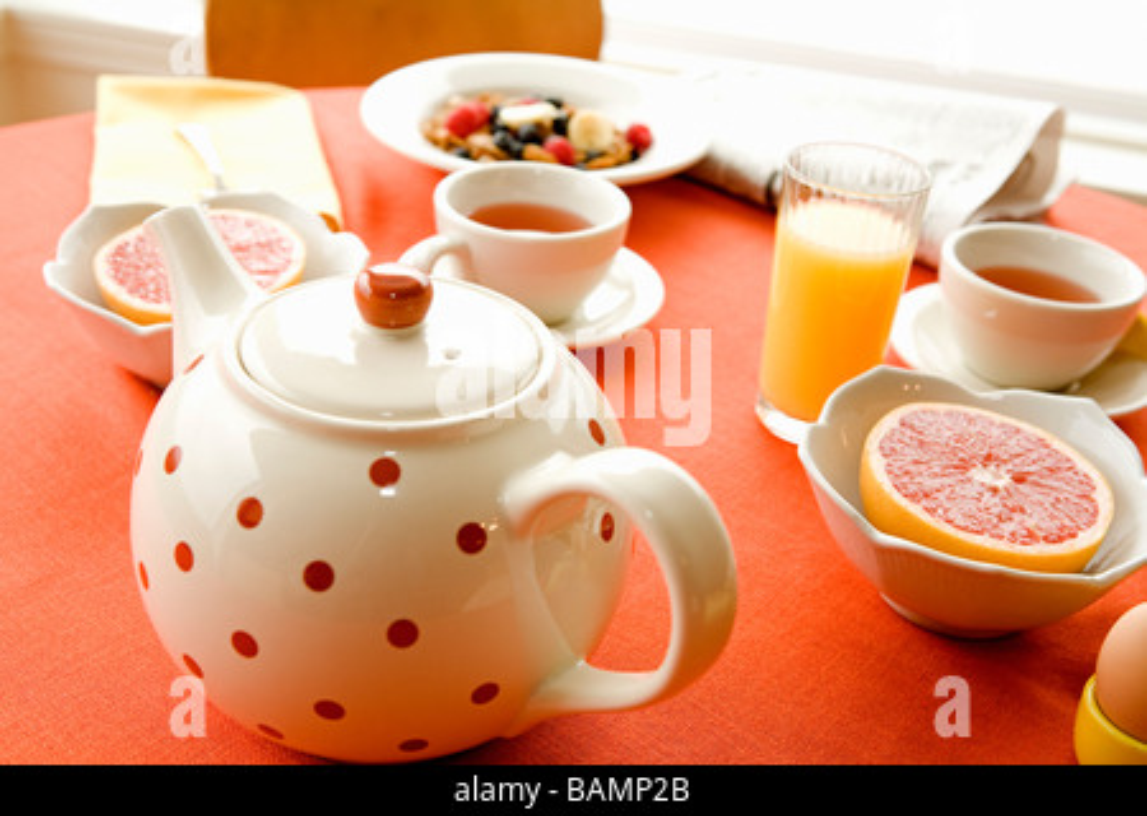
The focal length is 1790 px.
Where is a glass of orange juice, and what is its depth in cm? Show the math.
Location: (834, 274)
Endpoints: (788, 439), (872, 146)
Apparent span = sqrt((872 - 788)**2 + (439 - 146)**2) = 305 px
True span ~ 14.0 cm
Distance = focal length * true span / apparent span = 1790 * 14.0 / 305 = 82.2 cm
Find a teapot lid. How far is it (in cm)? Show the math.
Location: (391, 348)
Endpoints: (238, 342), (541, 350)
Apparent span = sqrt((541 - 238)**2 + (350 - 342)**2) = 303 px
True span ~ 10.4 cm
Distance = focal length * true span / apparent span = 1790 * 10.4 / 303 = 61.4 cm
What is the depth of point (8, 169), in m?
0.998
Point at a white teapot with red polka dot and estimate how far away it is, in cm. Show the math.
Location: (401, 513)
Endpoints: (161, 401), (712, 661)
Apparent span = sqrt((712 - 161)**2 + (661 - 401)**2) = 609 px
True span ~ 20.6 cm
Distance = focal length * true span / apparent span = 1790 * 20.6 / 609 = 60.5 cm
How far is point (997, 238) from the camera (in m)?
0.869
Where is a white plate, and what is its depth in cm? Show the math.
Location: (549, 80)
Endpoints: (365, 93), (707, 118)
Apparent span = sqrt((707 - 365)**2 + (118 - 93)**2) = 343 px
True span ~ 21.1 cm
Distance = focal length * true span / apparent span = 1790 * 21.1 / 343 = 110.1 cm
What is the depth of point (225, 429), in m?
0.606
